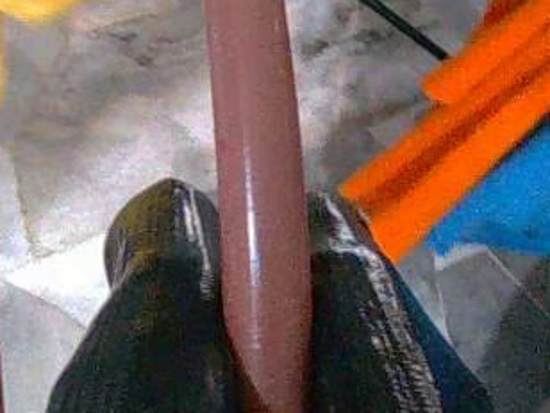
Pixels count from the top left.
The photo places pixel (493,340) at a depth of 1062 mm.
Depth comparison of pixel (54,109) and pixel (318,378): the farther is pixel (54,109).
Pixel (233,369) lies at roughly 64 mm from the camera.
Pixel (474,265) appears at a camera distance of 1110 mm.
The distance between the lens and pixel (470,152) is 659 mm.
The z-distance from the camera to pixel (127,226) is 78 mm.
